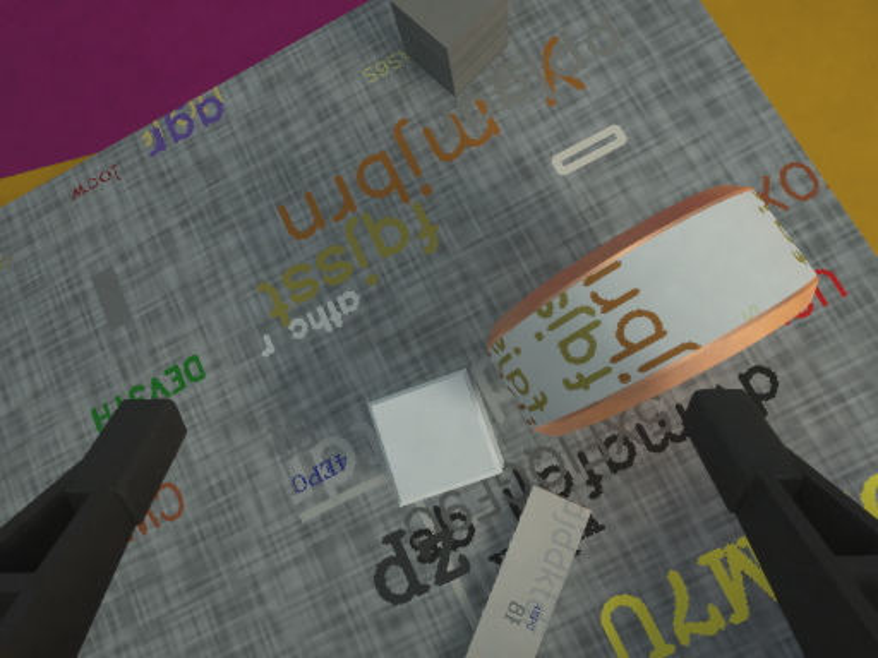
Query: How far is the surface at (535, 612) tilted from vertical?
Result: 90 degrees
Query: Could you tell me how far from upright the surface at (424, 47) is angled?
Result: 0 degrees
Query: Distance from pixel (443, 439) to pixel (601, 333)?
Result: 6.8 cm
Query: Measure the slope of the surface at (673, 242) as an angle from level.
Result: 7 degrees
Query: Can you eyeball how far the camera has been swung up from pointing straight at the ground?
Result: 11 degrees
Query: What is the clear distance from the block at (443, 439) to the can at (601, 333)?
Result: 0.9 cm
